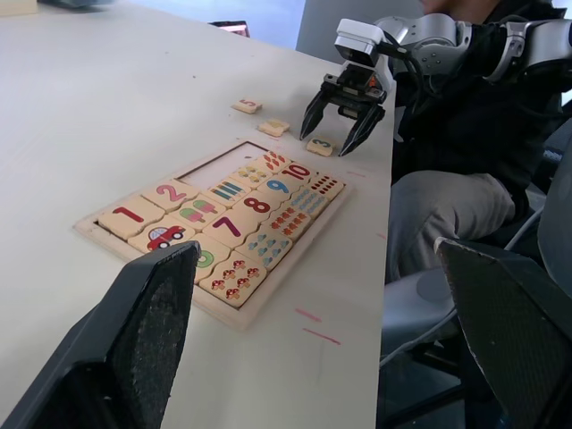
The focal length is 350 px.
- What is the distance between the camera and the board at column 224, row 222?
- Depth: 9.7 inches.
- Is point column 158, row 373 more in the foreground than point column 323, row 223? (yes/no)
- Yes.
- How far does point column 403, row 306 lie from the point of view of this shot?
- 17.8 inches from the camera.
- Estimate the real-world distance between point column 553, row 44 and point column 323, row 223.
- Just about 12.9 inches.
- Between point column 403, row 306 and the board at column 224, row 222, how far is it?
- roughly 12.0 inches
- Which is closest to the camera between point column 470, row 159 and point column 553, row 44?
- Point column 553, row 44, by the look of it.
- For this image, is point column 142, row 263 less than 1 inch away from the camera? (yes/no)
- No.
